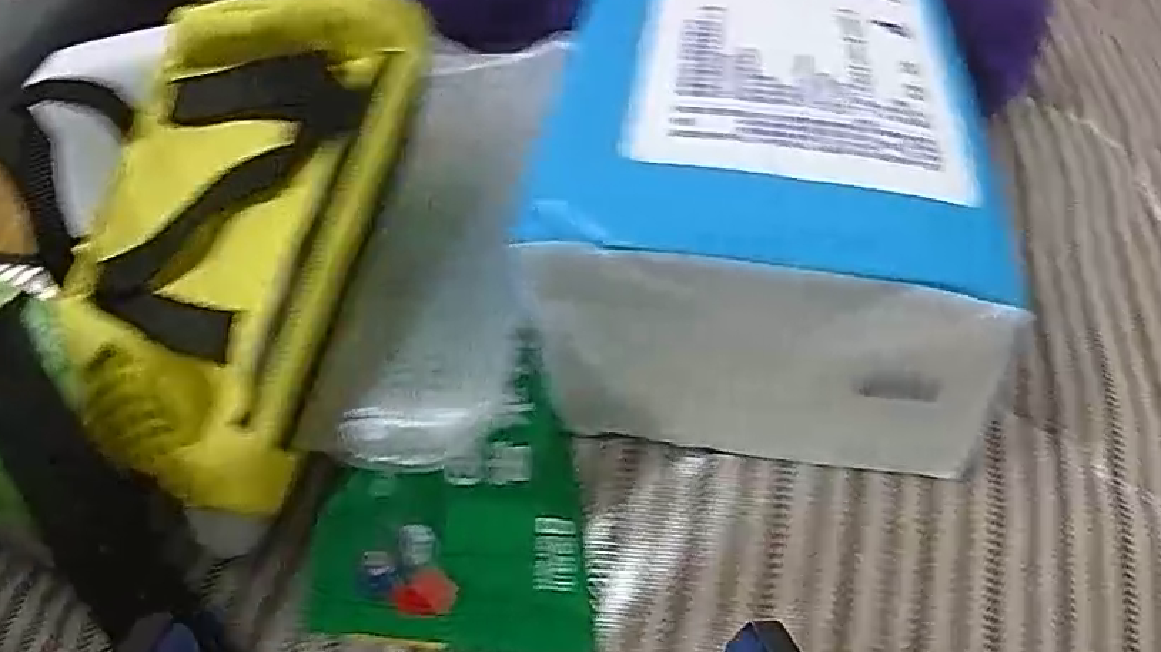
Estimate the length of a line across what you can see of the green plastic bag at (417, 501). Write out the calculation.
Real span ≈ 5.3 cm
Edge pixels: (318, 501), (581, 501)
Apparent span = 581 − 318 = 263 px
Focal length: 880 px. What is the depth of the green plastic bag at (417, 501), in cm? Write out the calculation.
Depth = focal length × real span / apparent span = 880 × 5.3 / 263 = 17.7 cm
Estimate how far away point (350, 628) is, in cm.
15.4
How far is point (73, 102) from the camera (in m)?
0.197
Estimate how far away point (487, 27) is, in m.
0.276
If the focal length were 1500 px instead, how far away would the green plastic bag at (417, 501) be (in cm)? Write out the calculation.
Depth = focal length × real span / apparent span = 1500 × 5.3 / 263 = 30.2 cm
